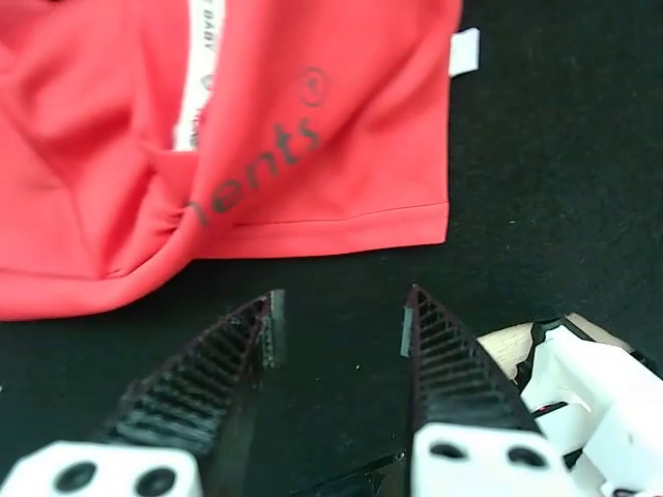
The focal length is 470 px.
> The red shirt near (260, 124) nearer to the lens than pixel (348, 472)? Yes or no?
yes
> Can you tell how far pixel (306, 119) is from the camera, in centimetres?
18.0 cm
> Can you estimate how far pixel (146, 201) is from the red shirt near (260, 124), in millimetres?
56 mm
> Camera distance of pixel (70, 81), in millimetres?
173 mm
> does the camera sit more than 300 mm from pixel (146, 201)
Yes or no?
no
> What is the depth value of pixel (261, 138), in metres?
0.176 m
